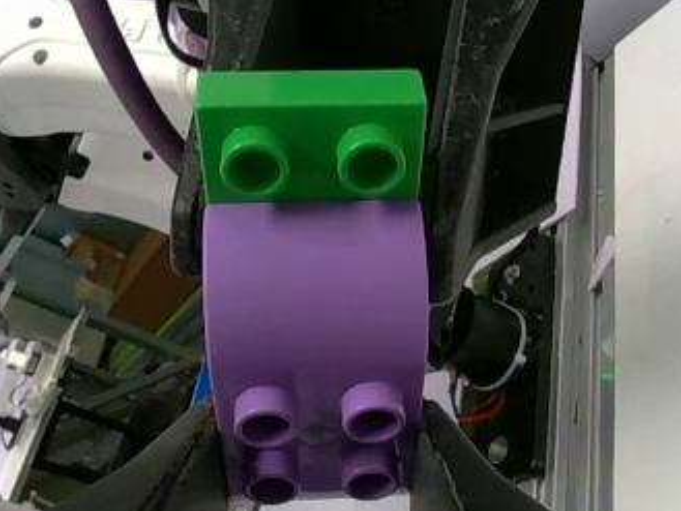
the purple lego @ (313,288) depth from viewpoint: 11.4 centimetres
the green brick @ (286,135) width: 1.8 centimetres
the purple lego @ (313,288)_width: 3.1 centimetres
true length of the green brick @ (286,135): 3.0 centimetres
Euclidean distance the green brick @ (286,135) to the purple lego @ (313,288): 2.1 centimetres
the green brick @ (286,135) range from camera: 11.0 centimetres
